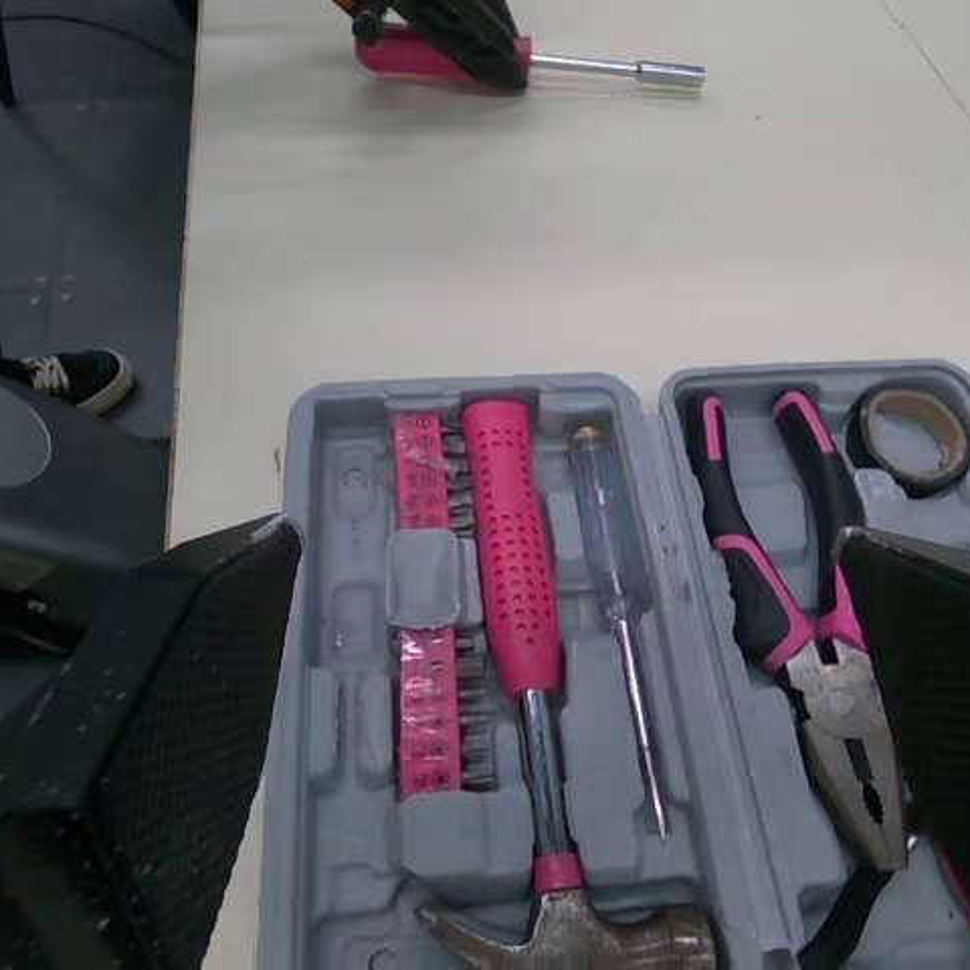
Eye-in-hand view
**Question:** Does the black tape roll sit sideways between the pink handle and the image's right edge?
**Answer:** yes

**Question:** From this camera angle, which side of the pink handle should you search to find the black tape roll: right or left?
**Answer:** right

